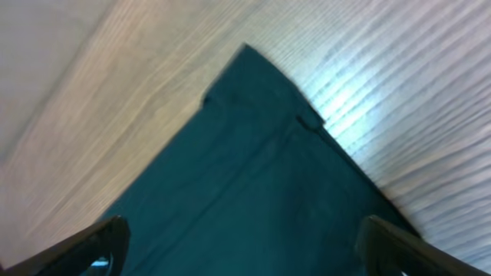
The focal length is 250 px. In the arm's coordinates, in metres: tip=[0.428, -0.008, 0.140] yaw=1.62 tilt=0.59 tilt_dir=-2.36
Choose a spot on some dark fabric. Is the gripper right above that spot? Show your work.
Dark fabric: at (248, 202)
Going straight down, the gripper lands at: (308, 175)
Error right in the picture: about -0.060 m
Error up in the picture: about -0.032 m
Picture right, in the arm's axes = (cos(yaw), sin(yaw)) = (cos(1.62), sin(1.62)) = (-0.049, 0.999)
Picture up, in the arm's axes = (-sin(yaw), cos(yaw)) = (-0.999, -0.049)
Move = error right * picture right + error up * picture up = -0.060 * (-0.049, 0.999) + (-0.032) * (-0.999, -0.049) = (0.035, -0.058) m
New position = tip + move = (0.428, -0.008) + (0.035, -0.058) = (0.463, -0.066) m
Length of the move = sqrt(0.035^2 + (-0.058)^2) = 0.068 m
Lined up (within 0.02 m)? 0.068 >= 0.02, so no
